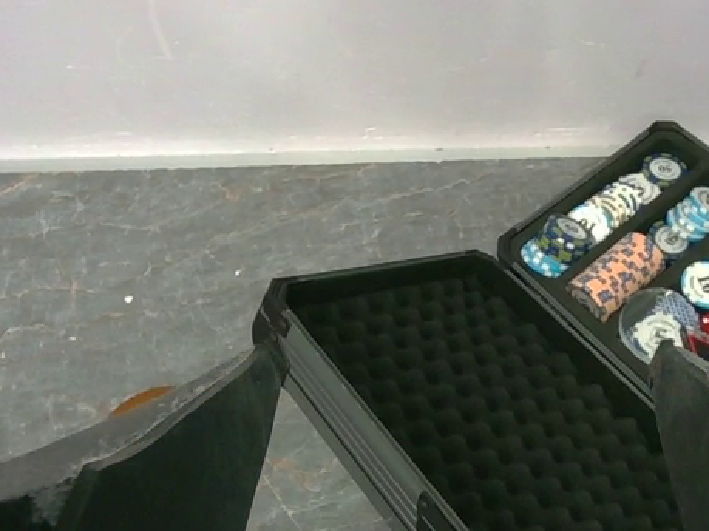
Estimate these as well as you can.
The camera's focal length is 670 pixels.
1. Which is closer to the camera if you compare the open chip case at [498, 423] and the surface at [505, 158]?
The open chip case at [498, 423]
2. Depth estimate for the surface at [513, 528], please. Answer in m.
About 0.331 m
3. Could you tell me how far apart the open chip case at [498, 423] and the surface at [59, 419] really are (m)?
About 0.374 m
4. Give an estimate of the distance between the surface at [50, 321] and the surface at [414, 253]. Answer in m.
About 0.325 m
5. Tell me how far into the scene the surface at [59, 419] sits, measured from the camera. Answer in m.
About 0.582 m
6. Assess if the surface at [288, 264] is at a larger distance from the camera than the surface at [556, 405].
Yes
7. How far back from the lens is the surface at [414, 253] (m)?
About 0.598 m
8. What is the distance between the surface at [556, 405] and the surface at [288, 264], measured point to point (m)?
About 0.288 m
